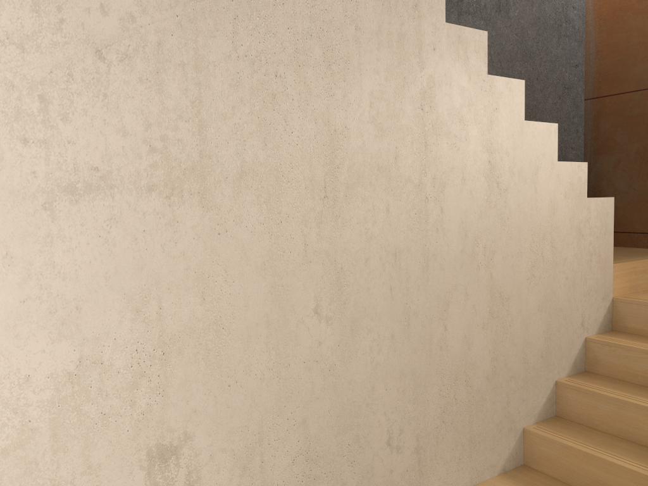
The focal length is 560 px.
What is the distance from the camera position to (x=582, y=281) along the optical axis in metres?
2.87

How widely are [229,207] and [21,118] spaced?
0.62 meters

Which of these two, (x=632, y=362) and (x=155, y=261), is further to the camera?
(x=632, y=362)

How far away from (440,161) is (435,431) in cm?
112

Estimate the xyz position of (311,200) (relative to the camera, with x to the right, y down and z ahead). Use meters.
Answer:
(-0.04, -0.15, 1.95)

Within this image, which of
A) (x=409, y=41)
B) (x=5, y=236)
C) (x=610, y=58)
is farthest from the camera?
(x=610, y=58)

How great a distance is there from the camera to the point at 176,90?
5.48ft

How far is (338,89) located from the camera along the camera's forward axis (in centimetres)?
199

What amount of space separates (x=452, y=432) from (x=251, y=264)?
1214 mm

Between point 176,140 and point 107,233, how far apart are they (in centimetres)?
34

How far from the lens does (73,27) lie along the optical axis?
4.95 feet

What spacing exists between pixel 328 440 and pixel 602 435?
1.37 metres

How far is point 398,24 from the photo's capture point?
83.7 inches

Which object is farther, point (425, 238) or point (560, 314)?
point (560, 314)

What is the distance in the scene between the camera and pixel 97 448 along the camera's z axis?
160 cm

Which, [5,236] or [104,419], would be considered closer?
[5,236]

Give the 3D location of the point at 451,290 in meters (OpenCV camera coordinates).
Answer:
(0.53, 0.20, 2.35)

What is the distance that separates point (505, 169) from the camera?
8.20 ft

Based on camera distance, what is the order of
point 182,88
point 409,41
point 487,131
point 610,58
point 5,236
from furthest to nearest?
point 610,58 → point 487,131 → point 409,41 → point 182,88 → point 5,236

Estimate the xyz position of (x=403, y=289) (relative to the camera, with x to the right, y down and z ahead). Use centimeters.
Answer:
(31, 18, 220)

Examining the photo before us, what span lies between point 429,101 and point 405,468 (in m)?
1.47

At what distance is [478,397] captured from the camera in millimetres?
2480

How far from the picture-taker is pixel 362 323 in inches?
82.8
